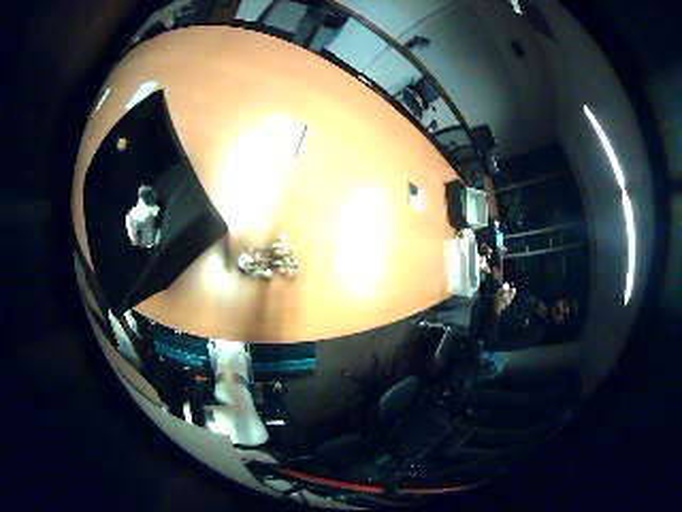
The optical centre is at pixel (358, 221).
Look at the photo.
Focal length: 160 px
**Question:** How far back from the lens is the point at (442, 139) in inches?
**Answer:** ~104.1 inches

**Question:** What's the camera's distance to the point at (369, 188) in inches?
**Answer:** ~28.3 inches

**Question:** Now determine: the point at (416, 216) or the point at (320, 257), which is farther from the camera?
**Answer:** the point at (416, 216)

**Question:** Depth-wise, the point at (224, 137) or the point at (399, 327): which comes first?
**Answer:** the point at (224, 137)

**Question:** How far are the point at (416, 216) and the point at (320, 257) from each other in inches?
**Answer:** ~25.1 inches

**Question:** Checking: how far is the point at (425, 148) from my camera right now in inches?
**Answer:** ~47.5 inches

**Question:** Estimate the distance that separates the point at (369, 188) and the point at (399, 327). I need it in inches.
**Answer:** ~72.0 inches

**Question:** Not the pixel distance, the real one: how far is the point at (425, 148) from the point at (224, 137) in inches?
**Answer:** ~52.4 inches

